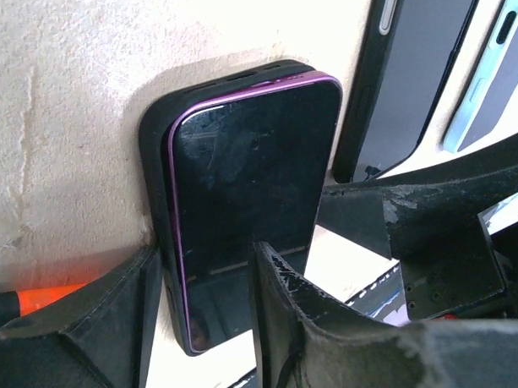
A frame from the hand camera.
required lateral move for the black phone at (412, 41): right
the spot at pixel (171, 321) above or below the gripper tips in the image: below
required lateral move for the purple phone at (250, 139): right
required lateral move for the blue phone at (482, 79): right
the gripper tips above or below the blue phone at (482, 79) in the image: below
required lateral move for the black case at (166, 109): left
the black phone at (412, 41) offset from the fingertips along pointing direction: 3.1 in
